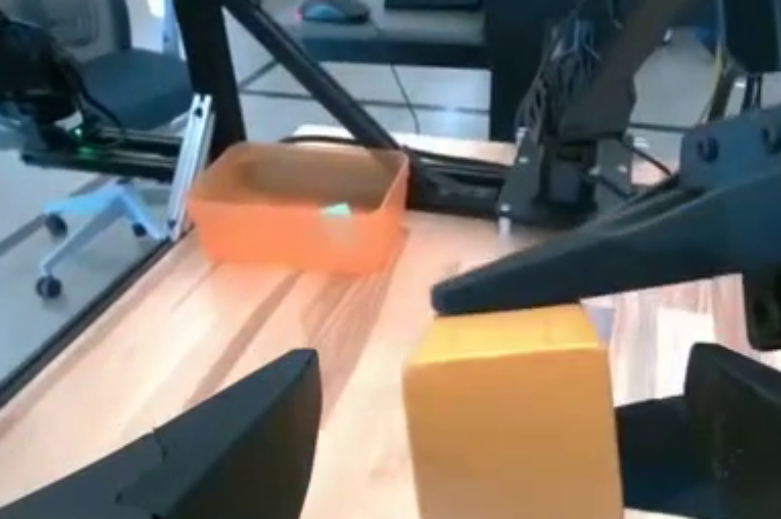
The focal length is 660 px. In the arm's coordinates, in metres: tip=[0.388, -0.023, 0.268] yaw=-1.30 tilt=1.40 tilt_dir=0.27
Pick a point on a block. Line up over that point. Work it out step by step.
Block: at (512, 419)
Spot straight below the gripper: below the picture
Offset right in the picture ≈ 0.000 m
Offset up in the picture ≈ -0.011 m (as if seen from straight overhead; perspective puts the point's pixel above the landing spot)
Picture right, in the arm's axes = (cos(yaw), sin(yaw)) = (cos(-1.30), sin(-1.30)) = (0.267, -0.964)
Picture up, in the arm's axes = (-sin(yaw), cos(yaw)) = (0.964, 0.267)
Move = offset right · picture right + offset up · picture up = 0.000 · (0.267, -0.964) + (-0.011) · (0.964, 0.267) = (-0.011, -0.003) m
New position = tip + move = (0.388, -0.023) + (-0.011, -0.003) = (0.377, -0.026) m
Distance to move = √((-0.011)² + (-0.003)²) = 0.011 m
Lined up already (within 0.02 m)? 0.011 < 0.02, so yes
